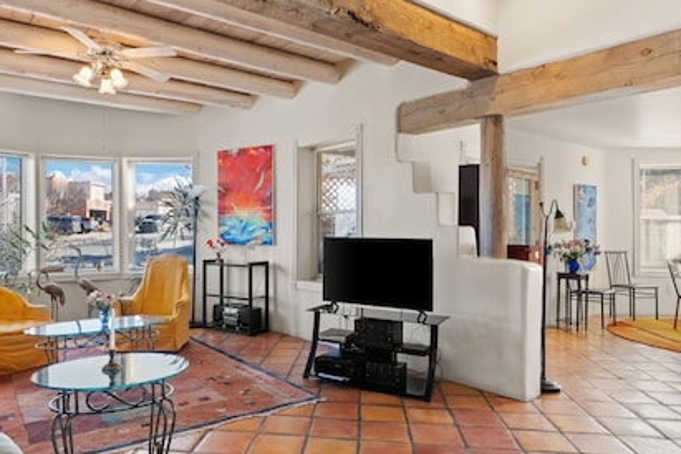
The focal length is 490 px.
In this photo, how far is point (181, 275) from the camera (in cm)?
537

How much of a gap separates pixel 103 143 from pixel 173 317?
9.54ft

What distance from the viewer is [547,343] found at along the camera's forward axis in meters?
5.78

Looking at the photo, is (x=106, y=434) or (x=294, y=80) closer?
(x=106, y=434)

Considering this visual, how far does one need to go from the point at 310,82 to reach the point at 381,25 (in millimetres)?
2528

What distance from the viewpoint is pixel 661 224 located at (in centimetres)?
809

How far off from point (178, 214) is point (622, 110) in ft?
17.4

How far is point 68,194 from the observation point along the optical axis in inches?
244

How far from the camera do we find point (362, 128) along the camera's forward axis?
5047mm

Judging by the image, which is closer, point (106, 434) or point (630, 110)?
point (106, 434)

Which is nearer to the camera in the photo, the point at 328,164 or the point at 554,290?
the point at 328,164

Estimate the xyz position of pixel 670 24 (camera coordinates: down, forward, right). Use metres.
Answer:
(-1.19, 3.15, 1.92)

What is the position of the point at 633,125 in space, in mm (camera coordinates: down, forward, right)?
(-1211, 6321, 3473)

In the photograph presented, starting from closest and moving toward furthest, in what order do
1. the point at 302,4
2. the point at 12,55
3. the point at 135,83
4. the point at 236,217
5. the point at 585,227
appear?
1. the point at 302,4
2. the point at 12,55
3. the point at 135,83
4. the point at 236,217
5. the point at 585,227

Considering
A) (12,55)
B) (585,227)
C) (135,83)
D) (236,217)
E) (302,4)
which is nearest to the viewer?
(302,4)

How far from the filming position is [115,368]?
2493mm

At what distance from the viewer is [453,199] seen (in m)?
4.62

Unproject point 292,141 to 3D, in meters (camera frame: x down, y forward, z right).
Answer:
(-0.98, 5.69, -0.57)

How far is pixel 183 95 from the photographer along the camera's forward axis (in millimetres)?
5375

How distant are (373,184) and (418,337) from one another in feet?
4.94

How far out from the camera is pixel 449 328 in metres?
4.30

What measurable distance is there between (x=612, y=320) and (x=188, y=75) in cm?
646

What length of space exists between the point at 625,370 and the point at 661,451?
1850 millimetres
